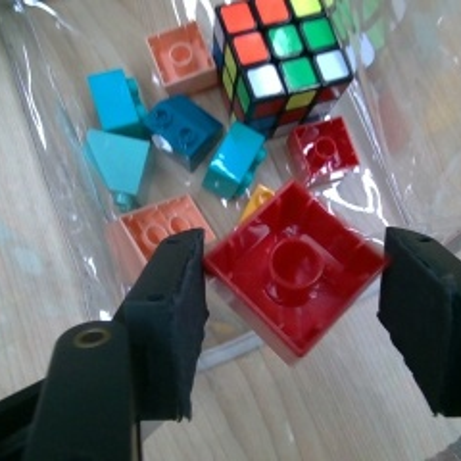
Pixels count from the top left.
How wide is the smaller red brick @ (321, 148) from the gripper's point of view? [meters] 0.037 meters
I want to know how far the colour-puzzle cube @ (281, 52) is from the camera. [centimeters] 20.6 centimeters
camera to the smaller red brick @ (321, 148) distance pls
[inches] 9.7 inches
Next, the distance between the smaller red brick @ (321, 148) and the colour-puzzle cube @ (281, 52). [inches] 2.5 inches
